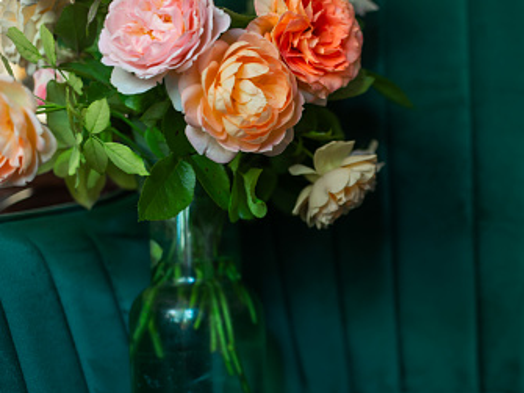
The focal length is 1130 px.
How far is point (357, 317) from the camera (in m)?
0.976
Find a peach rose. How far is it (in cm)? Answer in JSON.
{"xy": [238, 99], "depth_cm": 68.4}
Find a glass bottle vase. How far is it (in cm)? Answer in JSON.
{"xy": [196, 365], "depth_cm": 78.5}
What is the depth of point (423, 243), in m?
0.965
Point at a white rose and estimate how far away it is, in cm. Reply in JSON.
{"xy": [335, 182], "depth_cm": 75.3}
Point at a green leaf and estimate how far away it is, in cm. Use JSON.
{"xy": [166, 190], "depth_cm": 71.6}
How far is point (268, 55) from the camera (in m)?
0.692
